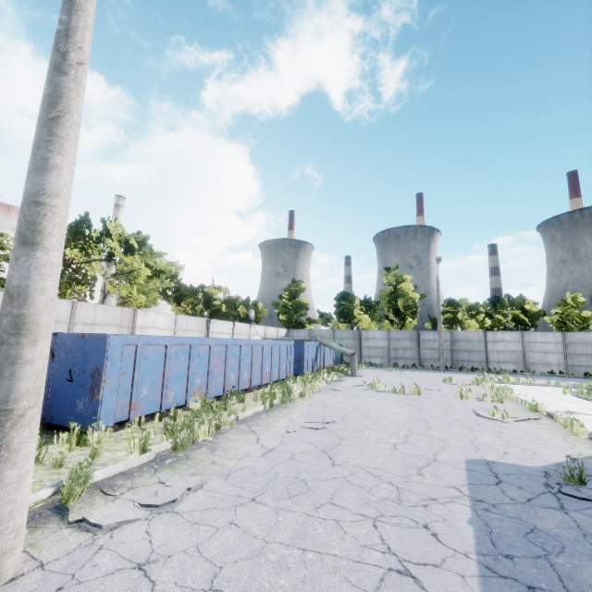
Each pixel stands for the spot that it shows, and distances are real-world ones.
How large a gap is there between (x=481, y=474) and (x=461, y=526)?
2.01m

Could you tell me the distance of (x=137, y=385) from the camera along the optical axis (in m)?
7.45

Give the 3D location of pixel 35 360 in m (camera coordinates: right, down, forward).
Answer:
(-2.60, 0.64, 2.96)

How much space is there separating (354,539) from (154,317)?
16028mm

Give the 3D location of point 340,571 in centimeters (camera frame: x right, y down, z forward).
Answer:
(45, 273, 294)

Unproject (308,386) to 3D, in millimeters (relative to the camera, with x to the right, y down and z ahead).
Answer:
(603, 4356, 14297)

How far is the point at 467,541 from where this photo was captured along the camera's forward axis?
135 inches

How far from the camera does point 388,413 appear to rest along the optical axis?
9812 mm

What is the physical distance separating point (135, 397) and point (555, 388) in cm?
2176

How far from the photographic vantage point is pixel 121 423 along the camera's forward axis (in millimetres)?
7227

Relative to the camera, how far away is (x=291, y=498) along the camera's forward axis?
429 centimetres

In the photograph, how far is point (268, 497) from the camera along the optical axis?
4.30 m

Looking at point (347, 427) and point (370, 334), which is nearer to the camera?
point (347, 427)

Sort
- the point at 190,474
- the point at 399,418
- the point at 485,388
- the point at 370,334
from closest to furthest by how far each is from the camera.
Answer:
1. the point at 190,474
2. the point at 399,418
3. the point at 485,388
4. the point at 370,334

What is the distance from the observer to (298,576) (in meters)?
2.86

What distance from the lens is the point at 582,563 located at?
123 inches

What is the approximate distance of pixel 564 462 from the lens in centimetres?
578

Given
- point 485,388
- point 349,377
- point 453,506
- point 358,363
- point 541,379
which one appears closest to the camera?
point 453,506

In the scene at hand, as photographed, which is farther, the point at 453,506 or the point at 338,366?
the point at 338,366

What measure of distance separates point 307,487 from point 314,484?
0.18 meters

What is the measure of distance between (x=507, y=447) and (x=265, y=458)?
552 cm

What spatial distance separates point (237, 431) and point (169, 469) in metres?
2.39

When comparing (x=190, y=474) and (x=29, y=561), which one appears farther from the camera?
(x=190, y=474)
